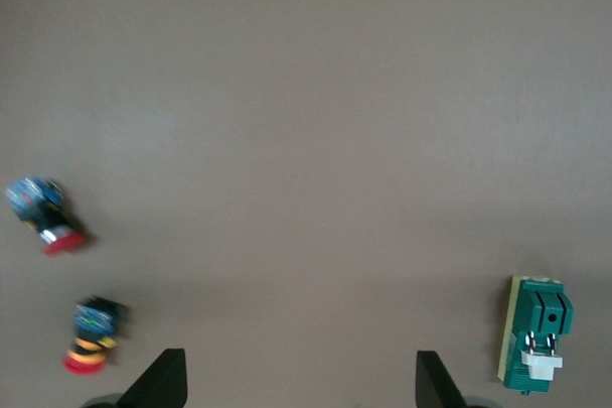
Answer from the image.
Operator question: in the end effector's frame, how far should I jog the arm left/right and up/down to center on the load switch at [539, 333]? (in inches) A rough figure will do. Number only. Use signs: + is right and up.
[9, -3]
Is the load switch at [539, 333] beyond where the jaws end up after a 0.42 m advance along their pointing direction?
no
